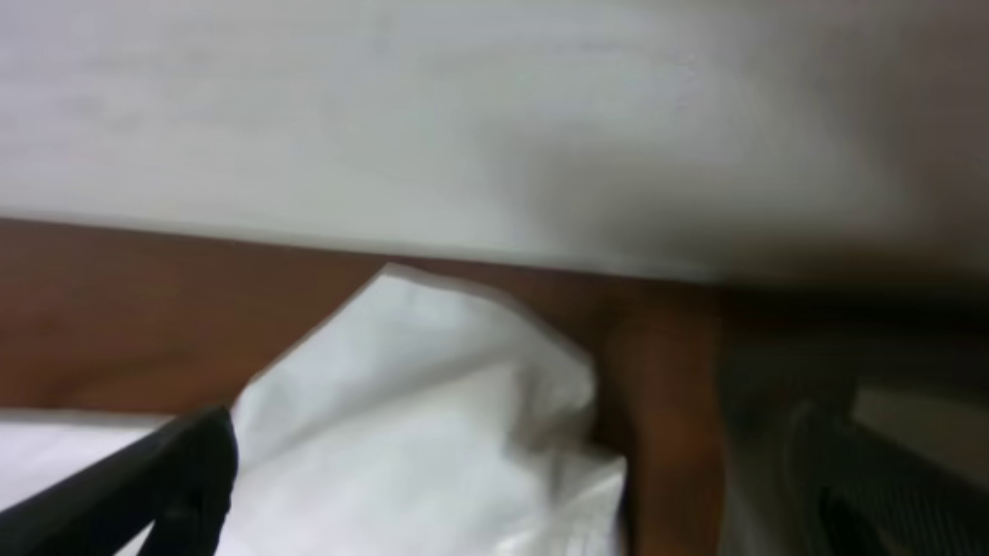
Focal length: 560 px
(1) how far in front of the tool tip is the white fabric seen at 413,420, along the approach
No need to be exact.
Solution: 13 centimeters.
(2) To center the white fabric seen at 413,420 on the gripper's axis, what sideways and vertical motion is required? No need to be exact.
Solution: Left: 4 centimeters, down: 11 centimeters.
